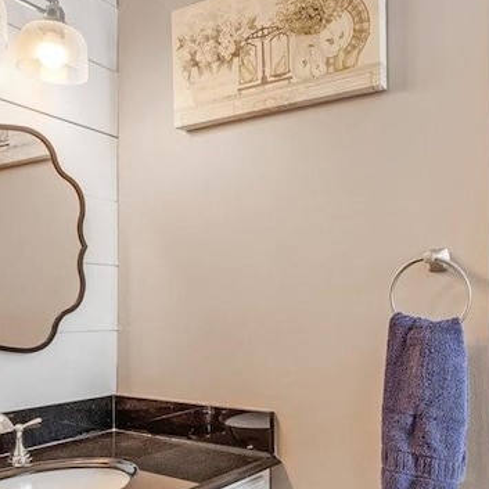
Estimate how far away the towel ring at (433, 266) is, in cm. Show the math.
Edges: (388, 287), (473, 288)
Actual size ≈ 17.4 cm
Size in pixels = √((473 - 388)² + (288 - 287)²) = 85 px
Focal length ≈ 630 px
Depth = focal length × actual size / size in pixels = 630 × 17.4 / 85 = 129.0 cm
